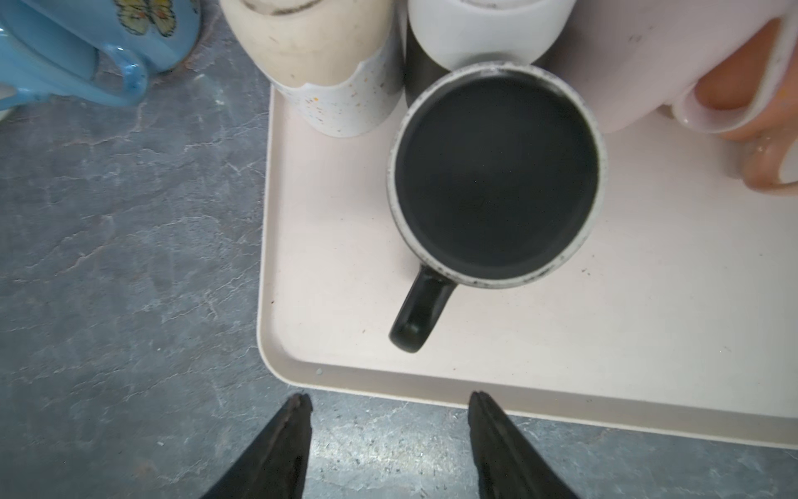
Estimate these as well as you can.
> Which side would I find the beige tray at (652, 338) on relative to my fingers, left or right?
Right.
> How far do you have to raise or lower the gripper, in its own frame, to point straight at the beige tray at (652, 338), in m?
Down by 0.043 m.
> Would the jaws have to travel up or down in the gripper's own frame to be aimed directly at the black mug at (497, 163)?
Up.
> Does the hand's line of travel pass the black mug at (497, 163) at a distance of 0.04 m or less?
Nope.
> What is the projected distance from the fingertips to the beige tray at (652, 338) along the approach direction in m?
~0.073 m.
